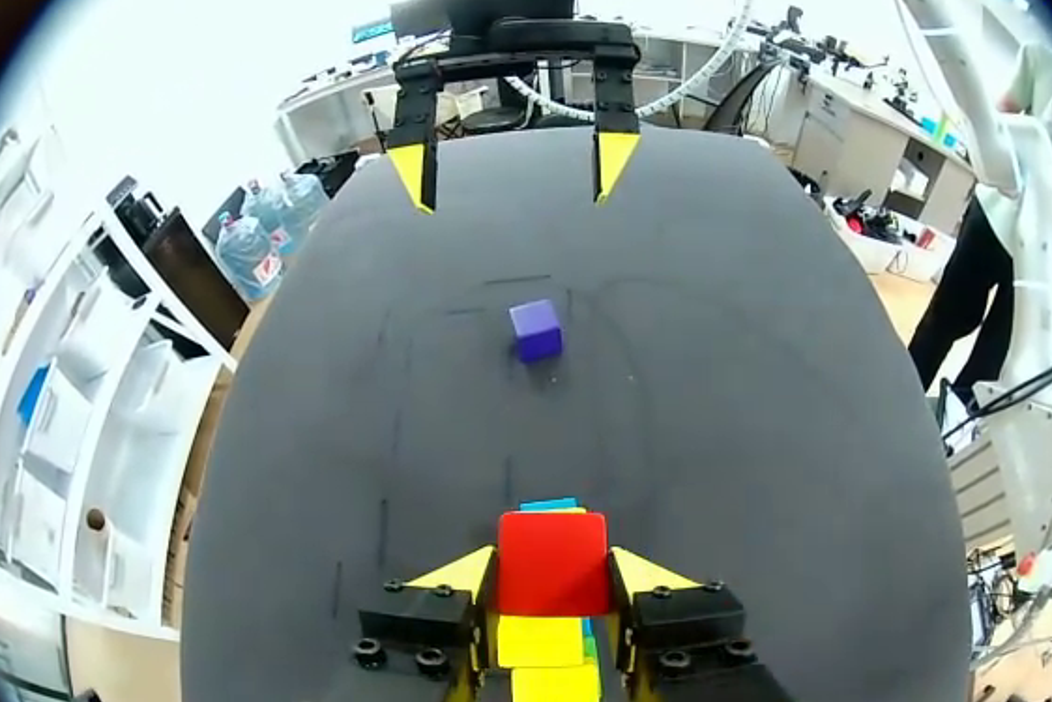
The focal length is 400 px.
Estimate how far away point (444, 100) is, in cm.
144.1
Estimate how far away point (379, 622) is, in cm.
6.4
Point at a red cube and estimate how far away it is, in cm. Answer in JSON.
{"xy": [553, 555], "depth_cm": 10.5}
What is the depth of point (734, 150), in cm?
46.3
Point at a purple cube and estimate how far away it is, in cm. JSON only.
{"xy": [536, 321], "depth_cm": 27.0}
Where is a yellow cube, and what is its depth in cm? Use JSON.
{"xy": [556, 699], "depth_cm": 11.0}
